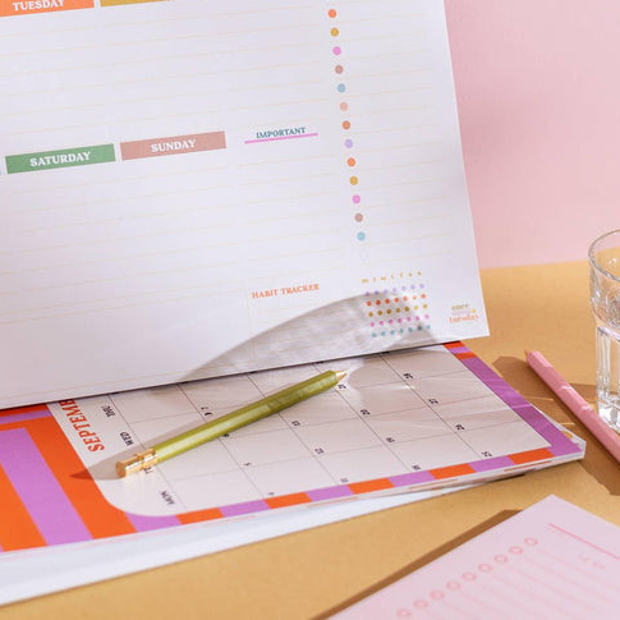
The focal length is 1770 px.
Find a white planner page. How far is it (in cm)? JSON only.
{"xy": [154, 155], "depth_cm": 82.7}
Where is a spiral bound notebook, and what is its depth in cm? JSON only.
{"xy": [177, 506], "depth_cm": 73.3}
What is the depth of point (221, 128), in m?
0.836
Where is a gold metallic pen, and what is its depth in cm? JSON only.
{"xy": [229, 422], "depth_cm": 78.4}
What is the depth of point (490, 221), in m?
0.967
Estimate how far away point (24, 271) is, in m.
0.812
